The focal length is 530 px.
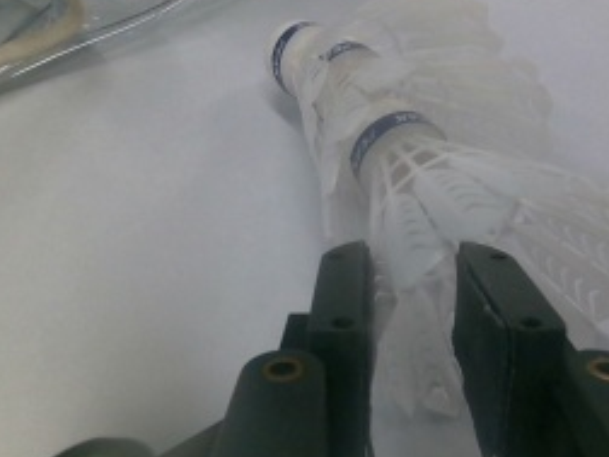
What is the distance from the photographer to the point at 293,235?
0.160 meters

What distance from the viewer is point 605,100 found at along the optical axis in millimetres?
168

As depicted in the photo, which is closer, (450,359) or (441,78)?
(450,359)

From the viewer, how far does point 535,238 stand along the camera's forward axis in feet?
0.381

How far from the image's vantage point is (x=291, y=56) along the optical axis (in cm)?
17.7

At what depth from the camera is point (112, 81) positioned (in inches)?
8.95

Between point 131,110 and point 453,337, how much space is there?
16.5cm

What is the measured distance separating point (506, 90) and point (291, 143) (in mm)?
73

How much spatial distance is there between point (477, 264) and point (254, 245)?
8.6cm

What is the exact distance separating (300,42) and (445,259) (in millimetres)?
103

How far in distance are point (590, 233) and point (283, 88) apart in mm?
115

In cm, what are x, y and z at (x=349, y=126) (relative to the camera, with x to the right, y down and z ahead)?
(1.2, -2.5, 13.2)

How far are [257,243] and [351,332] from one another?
9.2 centimetres

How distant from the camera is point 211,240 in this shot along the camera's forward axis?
16.5cm

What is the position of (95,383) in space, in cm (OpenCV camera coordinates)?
(-5.4, 4.1, 14.3)

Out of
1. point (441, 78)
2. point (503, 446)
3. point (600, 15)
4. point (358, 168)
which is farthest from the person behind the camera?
point (600, 15)

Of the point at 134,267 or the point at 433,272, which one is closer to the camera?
the point at 433,272

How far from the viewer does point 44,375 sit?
148 mm

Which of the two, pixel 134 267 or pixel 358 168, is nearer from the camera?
pixel 358 168

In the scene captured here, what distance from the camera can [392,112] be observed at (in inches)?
5.03

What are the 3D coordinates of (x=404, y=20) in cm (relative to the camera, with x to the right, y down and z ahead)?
(3.1, -6.4, 16.2)

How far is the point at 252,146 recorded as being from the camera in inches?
7.38

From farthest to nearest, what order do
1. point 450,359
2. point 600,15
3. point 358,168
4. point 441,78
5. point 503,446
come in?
point 600,15, point 441,78, point 358,168, point 450,359, point 503,446
